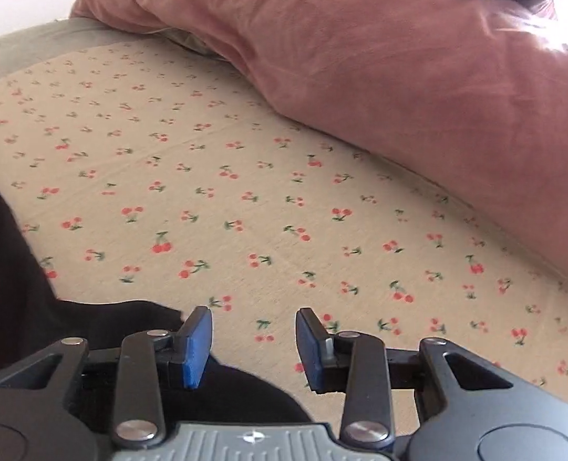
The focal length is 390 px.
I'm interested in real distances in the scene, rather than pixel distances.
Euclidean distance the point at (507, 438) to the point at (406, 365)	0.039 m
the point at (135, 260)/the point at (348, 179) closer to camera	The point at (135, 260)
nearest pick (the point at (406, 365), the point at (27, 216))	The point at (406, 365)
the point at (507, 438) or the point at (123, 195) in front	The point at (507, 438)
true distance the point at (532, 202) to the point at (27, 216)	0.356 m
the point at (532, 202) z distance from camera	0.238 m
